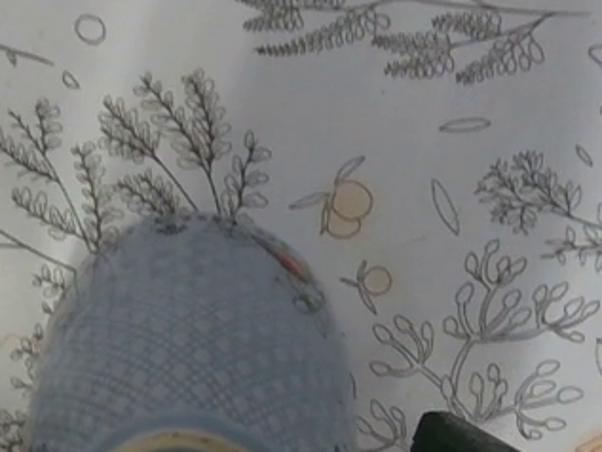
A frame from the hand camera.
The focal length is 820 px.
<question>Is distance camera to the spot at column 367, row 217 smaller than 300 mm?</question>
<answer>Yes</answer>
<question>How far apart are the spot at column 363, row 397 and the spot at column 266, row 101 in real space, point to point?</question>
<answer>76 mm</answer>
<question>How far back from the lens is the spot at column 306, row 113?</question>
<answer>188 mm</answer>
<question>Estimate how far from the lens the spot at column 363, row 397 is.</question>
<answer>205 mm</answer>
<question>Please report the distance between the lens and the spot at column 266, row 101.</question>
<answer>187 mm</answer>
